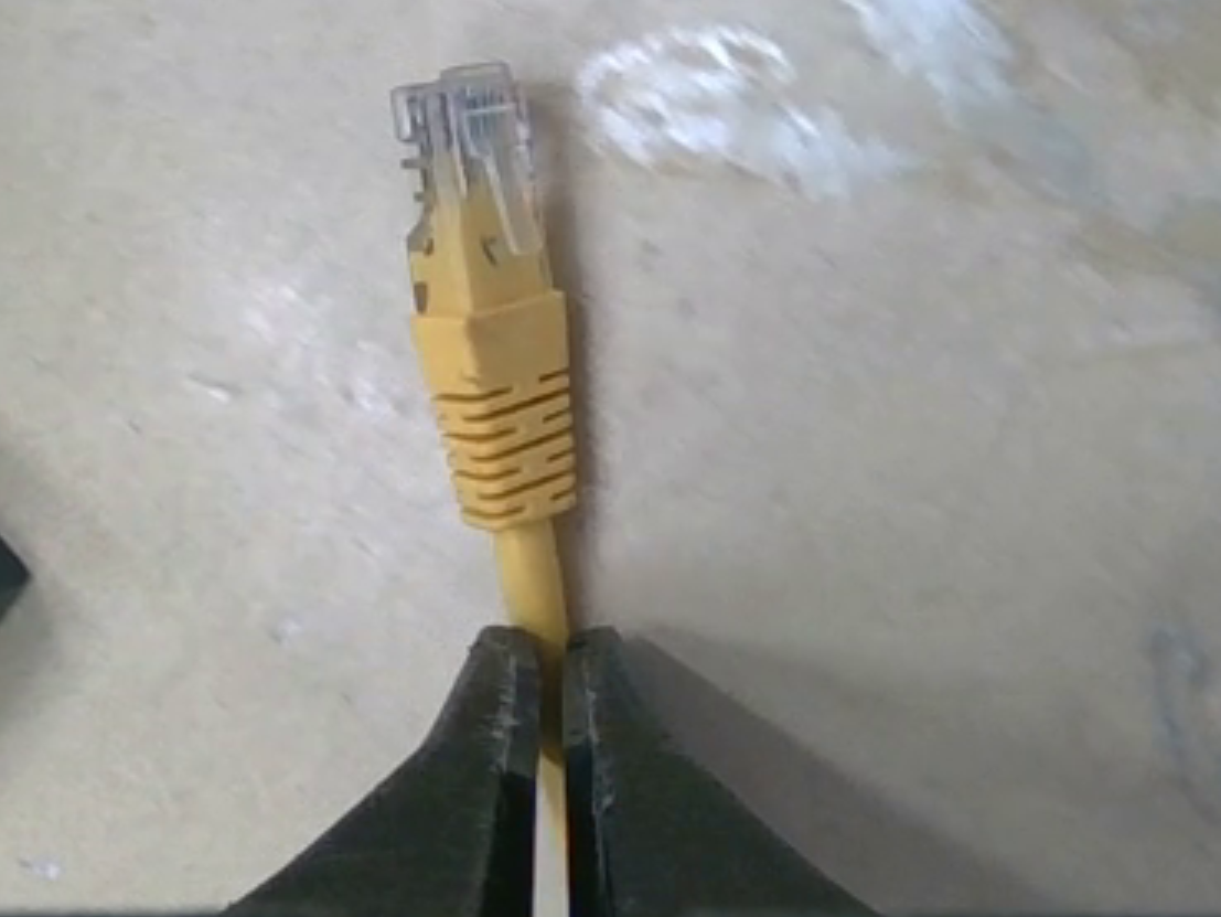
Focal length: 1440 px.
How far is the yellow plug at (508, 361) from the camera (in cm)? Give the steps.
Actual span ≈ 1.4 cm
Opposite edges: (429, 378), (568, 350)
Apparent span = √((568 − 429)² + (378 − 350)²) = 142 px
Depth = focal length × actual span / apparent span = 1440 × 1.4 / 142 = 14.2 cm
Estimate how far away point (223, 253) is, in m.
0.160
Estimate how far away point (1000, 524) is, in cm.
13.3
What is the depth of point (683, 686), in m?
0.150
